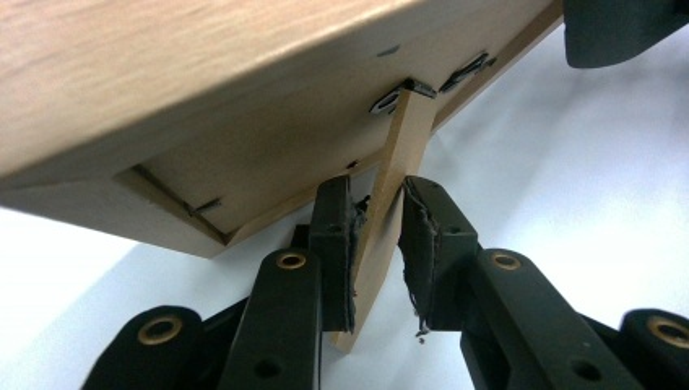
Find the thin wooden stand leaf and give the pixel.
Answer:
(390, 202)

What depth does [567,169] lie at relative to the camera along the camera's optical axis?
161mm

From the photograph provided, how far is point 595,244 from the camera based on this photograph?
14.3 cm

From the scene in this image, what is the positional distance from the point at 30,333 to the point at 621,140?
264 millimetres

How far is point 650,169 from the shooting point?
0.528 feet

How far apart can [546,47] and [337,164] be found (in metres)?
0.156

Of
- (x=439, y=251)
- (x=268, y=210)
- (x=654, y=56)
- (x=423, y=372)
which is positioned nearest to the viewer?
(x=439, y=251)

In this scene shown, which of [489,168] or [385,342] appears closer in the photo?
[385,342]

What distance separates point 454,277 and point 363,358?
6.4 centimetres

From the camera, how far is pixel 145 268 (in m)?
0.140

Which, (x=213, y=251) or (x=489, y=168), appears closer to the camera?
(x=213, y=251)

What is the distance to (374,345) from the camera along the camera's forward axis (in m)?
0.124

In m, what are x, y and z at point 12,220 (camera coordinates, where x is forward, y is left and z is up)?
(0.150, 0.143, -0.011)

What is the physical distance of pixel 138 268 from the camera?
140mm

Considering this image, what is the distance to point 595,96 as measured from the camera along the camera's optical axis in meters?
0.184

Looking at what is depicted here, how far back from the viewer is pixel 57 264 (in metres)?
0.141

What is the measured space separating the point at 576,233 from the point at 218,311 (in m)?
0.146

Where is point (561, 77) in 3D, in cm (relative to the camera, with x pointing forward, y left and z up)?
(19.2, -11.9, 6.5)
